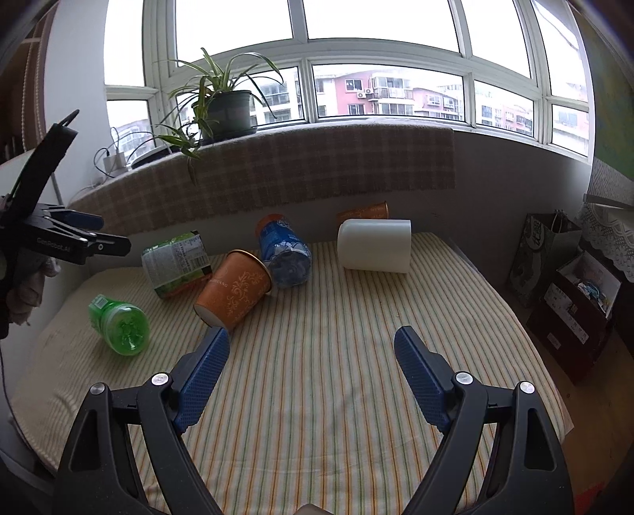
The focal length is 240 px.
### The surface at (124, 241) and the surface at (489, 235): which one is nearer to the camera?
the surface at (124, 241)

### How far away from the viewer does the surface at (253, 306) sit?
30.3 cm

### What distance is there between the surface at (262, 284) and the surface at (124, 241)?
16.3 cm

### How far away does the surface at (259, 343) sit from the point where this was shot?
25.1 cm

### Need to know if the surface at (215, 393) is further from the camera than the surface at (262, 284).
nope

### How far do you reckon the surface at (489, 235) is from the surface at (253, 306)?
55.8 cm

